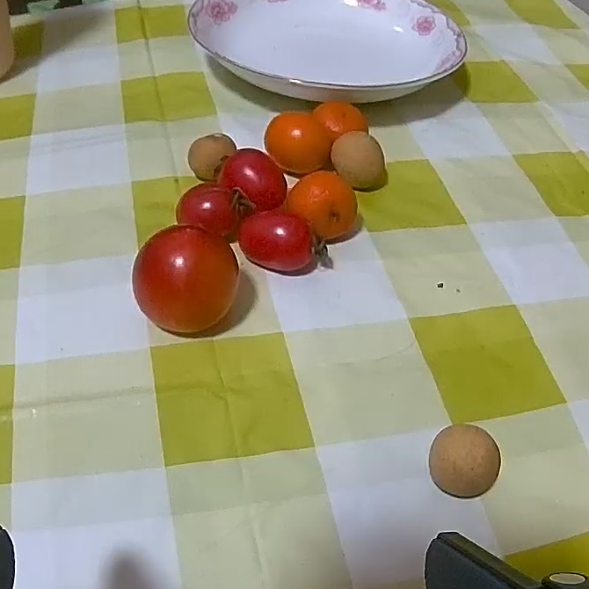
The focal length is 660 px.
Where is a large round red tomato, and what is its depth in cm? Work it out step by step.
Pixel: (184, 270)
Edge pixels: (171, 332), (197, 228)
Size in the image = √((197 - 171)² + (332 - 228)²) = 107 px
Actual size ≈ 4.2 cm
Distance = focal length · actual size / size in the image = 660 · 4.2 / 107 = 25.9 cm
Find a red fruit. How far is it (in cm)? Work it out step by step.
Pixel: (248, 171)
Edge pixels: (227, 158), (285, 198)
Size in the image = √((285 - 227)² + (198 - 158)²) = 70 px
Actual size ≈ 3.3 cm
Distance = focal length · actual size / size in the image = 660 · 3.3 / 70 = 31.1 cm
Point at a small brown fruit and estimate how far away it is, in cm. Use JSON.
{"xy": [359, 163], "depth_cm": 31.1}
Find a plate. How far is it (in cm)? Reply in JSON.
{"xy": [316, 36], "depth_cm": 41.1}
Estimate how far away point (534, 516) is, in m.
0.218
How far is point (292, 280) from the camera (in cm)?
28.6
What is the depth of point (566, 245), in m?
0.303
